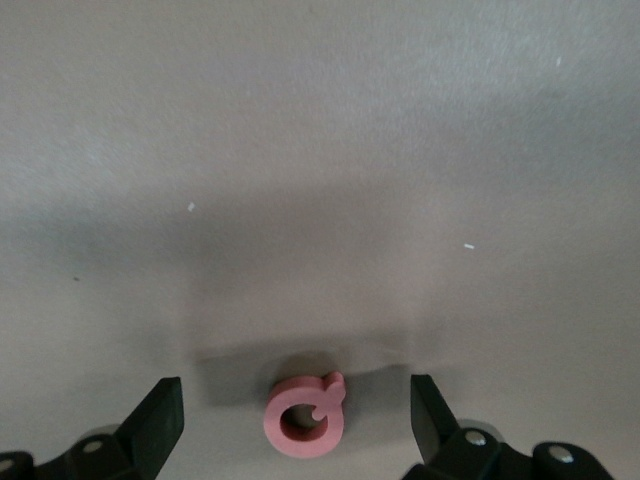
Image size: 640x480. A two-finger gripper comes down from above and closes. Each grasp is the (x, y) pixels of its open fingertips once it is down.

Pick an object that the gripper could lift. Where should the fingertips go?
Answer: [[237, 405], [370, 416]]

